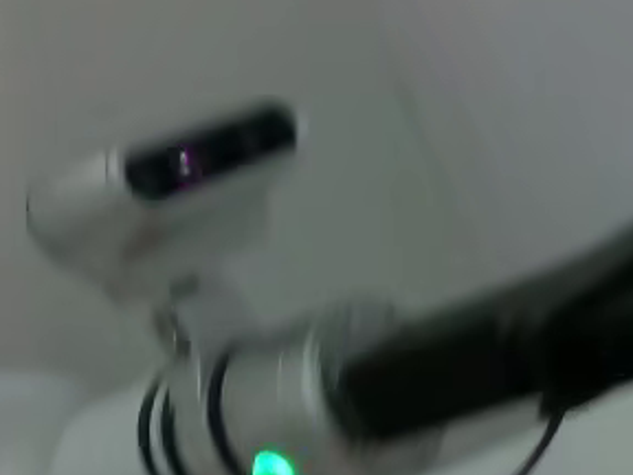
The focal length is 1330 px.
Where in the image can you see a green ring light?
(271, 469)

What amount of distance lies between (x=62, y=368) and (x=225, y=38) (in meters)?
0.251

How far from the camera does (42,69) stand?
0.874 meters

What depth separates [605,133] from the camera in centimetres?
73.5

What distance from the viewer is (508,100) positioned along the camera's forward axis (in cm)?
85.5

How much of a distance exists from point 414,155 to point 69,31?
0.821ft

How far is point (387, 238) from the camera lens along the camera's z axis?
3.162 feet

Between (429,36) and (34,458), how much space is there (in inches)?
20.84

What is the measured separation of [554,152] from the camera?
820 millimetres

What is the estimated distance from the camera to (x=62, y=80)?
879 mm

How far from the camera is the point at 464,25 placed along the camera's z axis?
2.856 feet

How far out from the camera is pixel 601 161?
75.6 cm

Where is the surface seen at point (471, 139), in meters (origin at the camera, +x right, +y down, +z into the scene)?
(0.107, -0.068, 0.924)

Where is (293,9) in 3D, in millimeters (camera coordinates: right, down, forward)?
(-15, -151, 905)

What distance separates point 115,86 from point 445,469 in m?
0.329
